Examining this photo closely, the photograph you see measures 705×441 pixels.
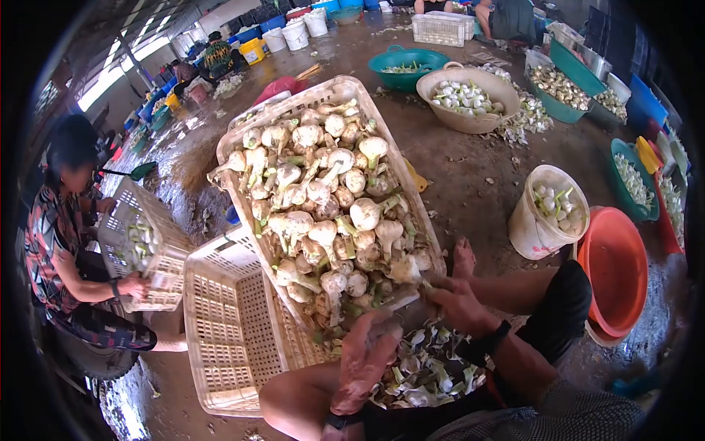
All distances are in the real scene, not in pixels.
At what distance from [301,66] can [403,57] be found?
1335mm

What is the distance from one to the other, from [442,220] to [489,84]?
0.954m

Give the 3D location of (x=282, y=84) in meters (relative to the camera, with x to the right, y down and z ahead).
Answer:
(-0.443, -0.826, 1.049)

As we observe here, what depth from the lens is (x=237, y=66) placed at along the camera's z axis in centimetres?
263.0

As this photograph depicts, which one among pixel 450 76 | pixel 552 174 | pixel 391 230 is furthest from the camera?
pixel 450 76

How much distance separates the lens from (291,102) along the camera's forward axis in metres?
0.415

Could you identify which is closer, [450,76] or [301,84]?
[450,76]

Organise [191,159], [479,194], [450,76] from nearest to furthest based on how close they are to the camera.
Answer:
[479,194], [450,76], [191,159]

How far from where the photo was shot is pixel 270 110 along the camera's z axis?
1.340 ft

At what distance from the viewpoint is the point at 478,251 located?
737 millimetres

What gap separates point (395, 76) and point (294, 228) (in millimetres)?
1303

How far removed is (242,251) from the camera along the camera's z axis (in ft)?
2.273

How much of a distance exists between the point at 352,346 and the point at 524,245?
28.14 inches

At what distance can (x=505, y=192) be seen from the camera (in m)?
0.818

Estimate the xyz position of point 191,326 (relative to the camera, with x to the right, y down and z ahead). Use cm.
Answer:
(-51.9, 30.5, 50.3)

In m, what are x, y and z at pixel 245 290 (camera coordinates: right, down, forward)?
(-0.471, 0.257, 0.821)

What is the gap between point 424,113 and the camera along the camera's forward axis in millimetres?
1109

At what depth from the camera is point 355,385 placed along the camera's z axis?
0.784 feet

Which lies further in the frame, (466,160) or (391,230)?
(466,160)

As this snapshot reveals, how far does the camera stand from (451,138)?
38.37 inches

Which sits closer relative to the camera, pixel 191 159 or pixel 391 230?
pixel 391 230

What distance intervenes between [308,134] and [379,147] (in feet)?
0.465

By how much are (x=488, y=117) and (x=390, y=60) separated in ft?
3.267
